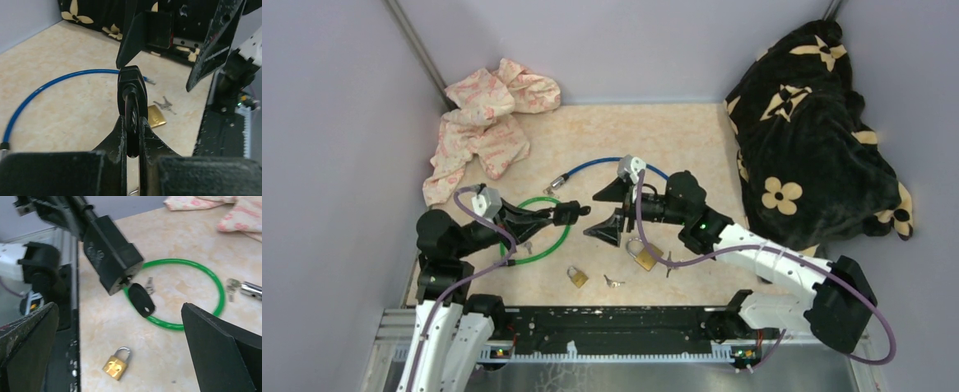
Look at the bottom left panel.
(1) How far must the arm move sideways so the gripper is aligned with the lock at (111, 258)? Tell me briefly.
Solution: Estimate: 7 millimeters to the left.
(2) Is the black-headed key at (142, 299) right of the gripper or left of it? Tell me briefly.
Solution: Right, judging by the image.
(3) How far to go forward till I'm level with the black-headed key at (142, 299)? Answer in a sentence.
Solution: That'd be 11 millimeters.
